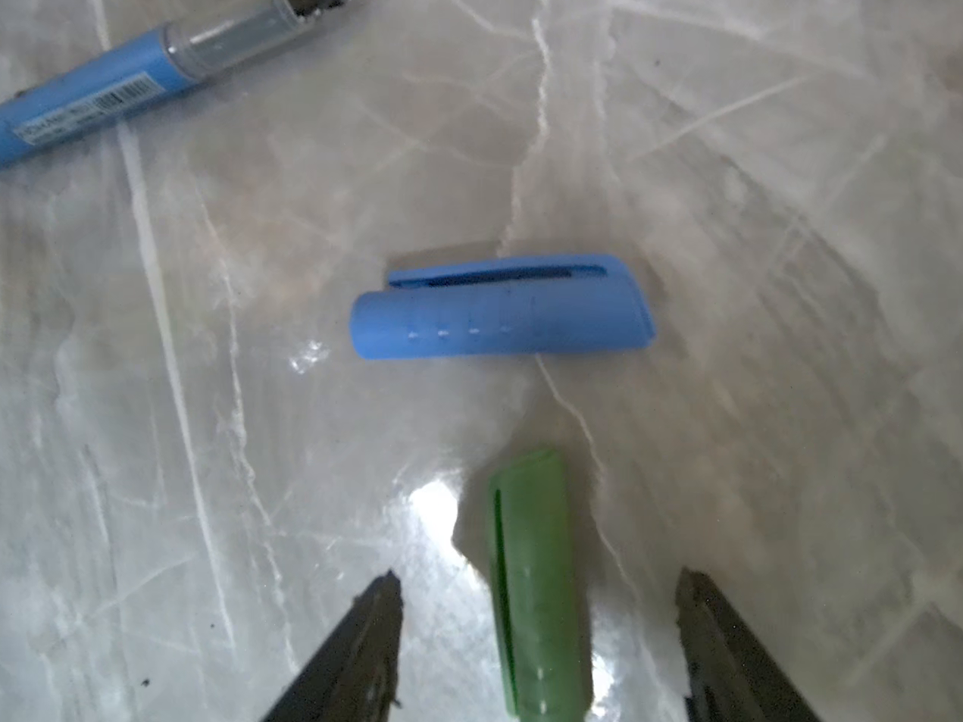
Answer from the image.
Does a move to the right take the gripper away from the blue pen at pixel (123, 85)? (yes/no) yes
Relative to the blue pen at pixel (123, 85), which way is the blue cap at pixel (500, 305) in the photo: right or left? right
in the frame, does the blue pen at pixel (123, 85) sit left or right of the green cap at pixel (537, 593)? left
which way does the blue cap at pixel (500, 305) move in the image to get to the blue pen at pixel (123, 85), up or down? up
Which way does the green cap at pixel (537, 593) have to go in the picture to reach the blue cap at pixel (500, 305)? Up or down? up
